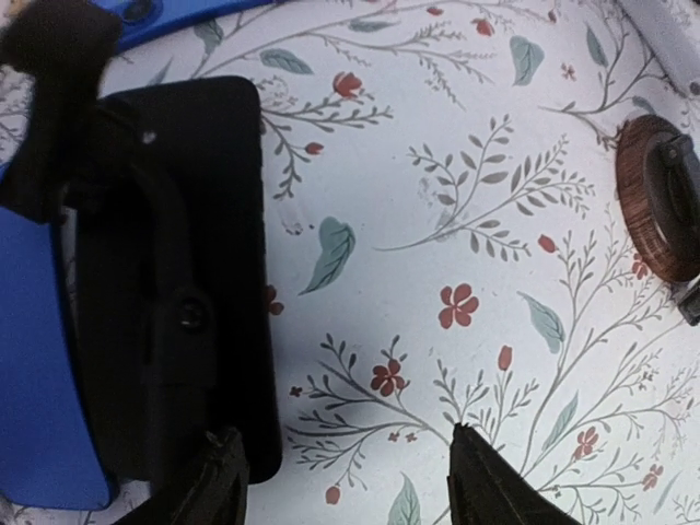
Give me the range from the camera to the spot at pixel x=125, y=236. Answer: About 4.4 in
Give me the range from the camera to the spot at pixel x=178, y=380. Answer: About 3.4 in
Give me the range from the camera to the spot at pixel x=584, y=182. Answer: About 5.6 in
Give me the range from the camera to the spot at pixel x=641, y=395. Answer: About 5.4 in
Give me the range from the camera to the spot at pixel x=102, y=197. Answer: About 4.0 in
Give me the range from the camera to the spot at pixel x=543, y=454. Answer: About 5.1 in
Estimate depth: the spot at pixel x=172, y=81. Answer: About 5.0 in
